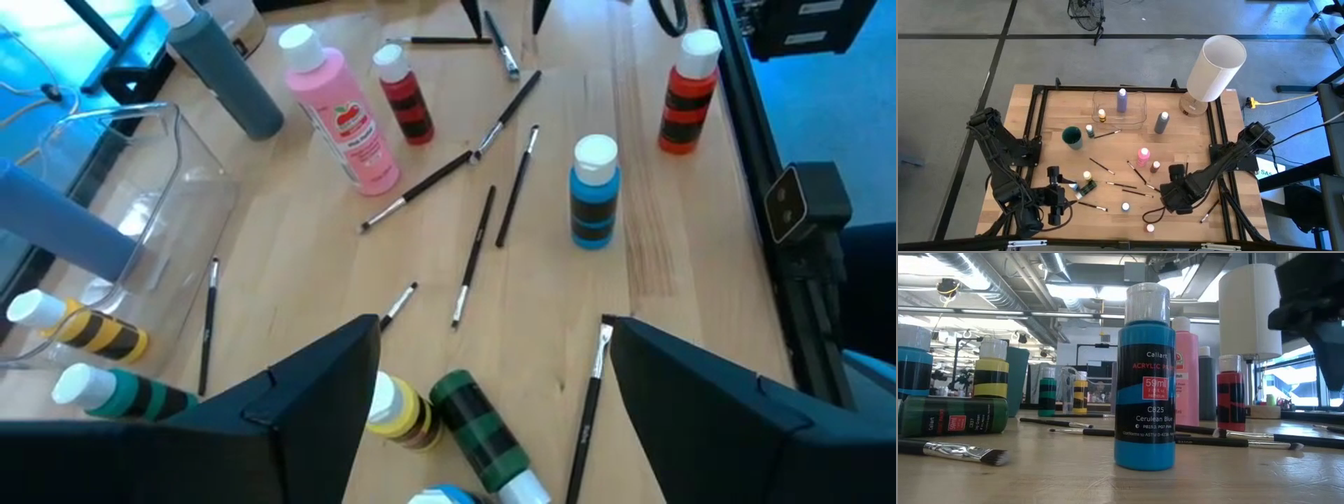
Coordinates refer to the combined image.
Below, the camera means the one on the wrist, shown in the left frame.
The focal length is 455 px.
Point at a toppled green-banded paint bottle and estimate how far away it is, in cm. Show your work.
Position in the image: (484, 435)
Endpoints: (466, 459), (509, 432)
Size in the image = sqrt((509 - 466)^2 + (459 - 432)^2) = 51 px
Physical size: about 3.2 cm
Depth = focal length * physical size / size in the image = 455 * 3.2 / 51 = 28.5 cm
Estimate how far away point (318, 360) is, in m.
0.079
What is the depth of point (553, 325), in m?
0.344
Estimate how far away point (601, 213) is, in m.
0.327
